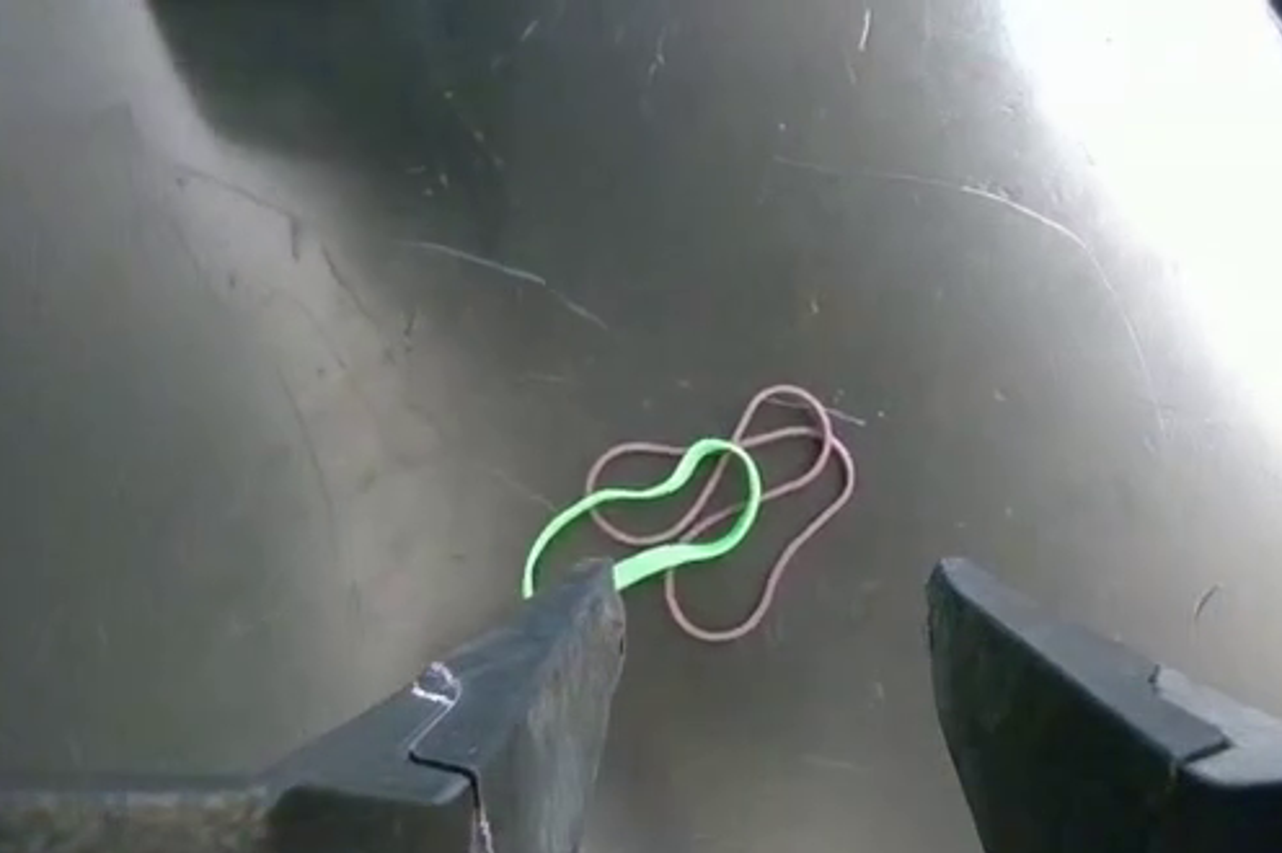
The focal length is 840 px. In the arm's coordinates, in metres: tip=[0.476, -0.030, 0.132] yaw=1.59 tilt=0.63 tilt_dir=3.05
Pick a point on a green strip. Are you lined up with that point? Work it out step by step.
Green strip: pixel (655, 559)
Where the gripper would land, going straight down: (710, 653)
Gap right in the picture ≈ -0.016 m
Gap up in the picture ≈ 0.026 m
Picture right, in the arm's axes = (cos(yaw), sin(yaw)) = (cos(1.59), sin(1.59)) = (-0.019, 1.000)
Picture up, in the arm's axes = (-sin(yaw), cos(yaw)) = (-1.000, -0.019)
Move = gap right * picture right + gap up * picture up = -0.016 * (-0.019, 1.000) + 0.026 * (-1.000, -0.019) = (-0.026, -0.016) m
New position = tip + move = (0.476, -0.030) + (-0.026, -0.016) = (0.450, -0.046) m
Length of the move = sqrt((-0.026)^2 + (-0.016)^2) = 0.031 m
Lined up (within 0.02 m)? 0.031 >= 0.02, so no
